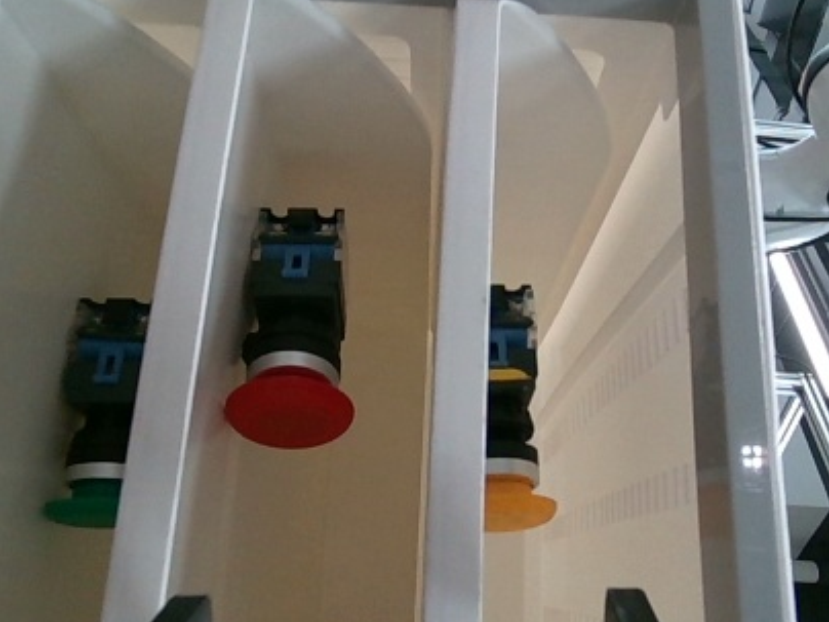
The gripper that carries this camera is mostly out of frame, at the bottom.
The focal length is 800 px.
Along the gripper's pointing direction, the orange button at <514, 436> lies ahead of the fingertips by 0.089 m.
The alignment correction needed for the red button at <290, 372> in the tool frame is 0.041 m left and 0.040 m up.
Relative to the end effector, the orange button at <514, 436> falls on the right.
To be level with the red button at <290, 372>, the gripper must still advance 0.078 m.
